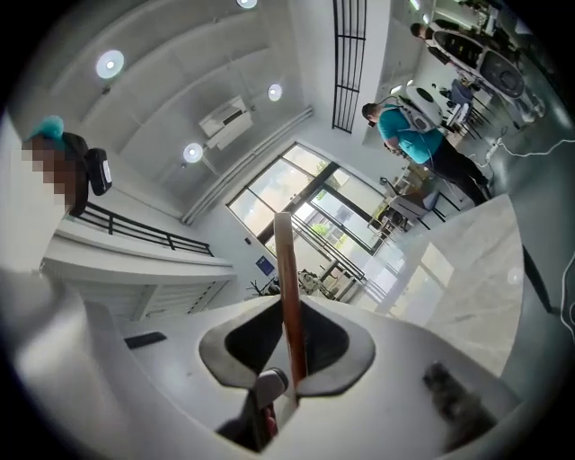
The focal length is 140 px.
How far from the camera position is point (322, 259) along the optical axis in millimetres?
3402

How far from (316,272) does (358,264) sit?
3.583ft

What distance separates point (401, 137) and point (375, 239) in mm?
2869

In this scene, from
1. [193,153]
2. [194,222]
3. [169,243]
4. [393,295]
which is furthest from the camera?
[194,222]

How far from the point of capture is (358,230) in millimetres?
3439

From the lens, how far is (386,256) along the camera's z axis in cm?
246.5

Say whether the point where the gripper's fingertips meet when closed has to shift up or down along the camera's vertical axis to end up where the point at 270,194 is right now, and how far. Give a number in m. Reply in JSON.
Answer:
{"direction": "up", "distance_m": 1.186}

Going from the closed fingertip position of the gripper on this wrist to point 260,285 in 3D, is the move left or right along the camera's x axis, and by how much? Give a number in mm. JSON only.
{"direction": "left", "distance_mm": 748}

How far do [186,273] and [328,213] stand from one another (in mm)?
3542

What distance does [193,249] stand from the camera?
2.98 meters

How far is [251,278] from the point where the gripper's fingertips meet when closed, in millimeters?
3483

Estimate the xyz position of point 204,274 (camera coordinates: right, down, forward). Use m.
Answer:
(-1.642, 0.848, 2.255)

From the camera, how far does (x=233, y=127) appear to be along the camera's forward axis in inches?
125.96

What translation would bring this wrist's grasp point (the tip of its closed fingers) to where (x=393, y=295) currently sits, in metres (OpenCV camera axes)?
(1.349, 0.805, 1.323)

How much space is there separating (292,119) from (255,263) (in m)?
5.01

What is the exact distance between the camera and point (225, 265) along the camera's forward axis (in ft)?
10.31

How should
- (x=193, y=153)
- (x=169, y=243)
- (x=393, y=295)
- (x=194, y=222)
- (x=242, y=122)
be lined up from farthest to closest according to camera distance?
(x=194, y=222), (x=242, y=122), (x=193, y=153), (x=169, y=243), (x=393, y=295)

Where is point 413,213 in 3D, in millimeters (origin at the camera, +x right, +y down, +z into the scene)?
(1456, -196, 1275)

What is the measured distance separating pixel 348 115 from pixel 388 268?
15.134ft

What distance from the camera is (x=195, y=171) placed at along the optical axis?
3.84 metres

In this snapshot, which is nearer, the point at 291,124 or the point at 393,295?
the point at 393,295

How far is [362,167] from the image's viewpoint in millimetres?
3602

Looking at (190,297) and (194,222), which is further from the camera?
(194,222)

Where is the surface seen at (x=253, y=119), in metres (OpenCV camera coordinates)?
(-1.333, -3.969, 4.007)

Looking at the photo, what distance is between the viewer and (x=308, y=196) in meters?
3.91

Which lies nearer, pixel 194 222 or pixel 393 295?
pixel 393 295

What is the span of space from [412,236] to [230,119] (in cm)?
468.9
